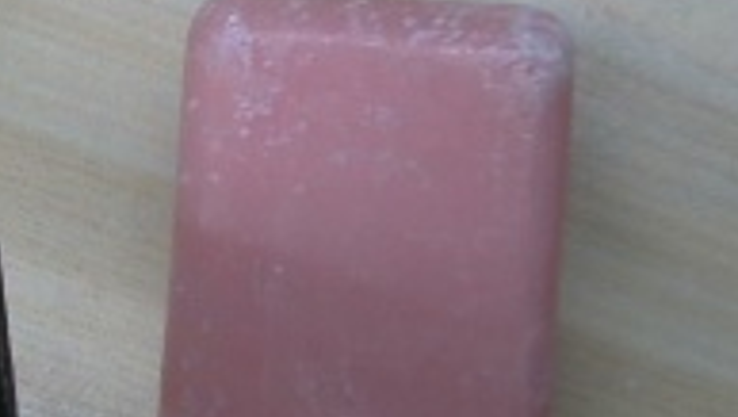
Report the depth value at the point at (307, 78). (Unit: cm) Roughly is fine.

11

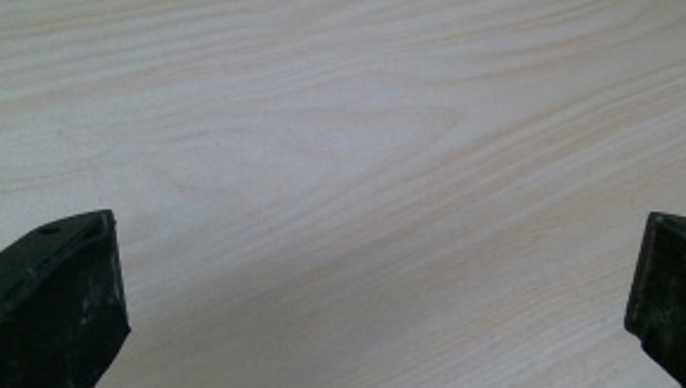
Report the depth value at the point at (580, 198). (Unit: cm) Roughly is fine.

22

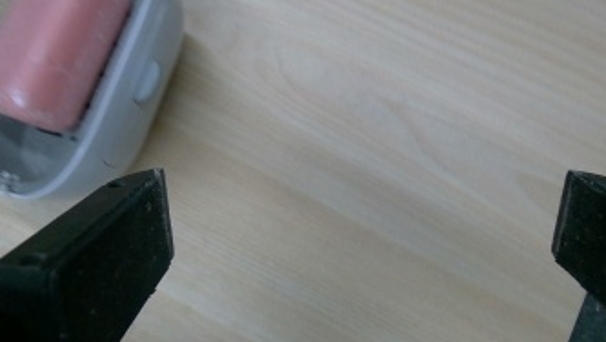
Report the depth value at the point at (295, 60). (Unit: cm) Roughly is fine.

23

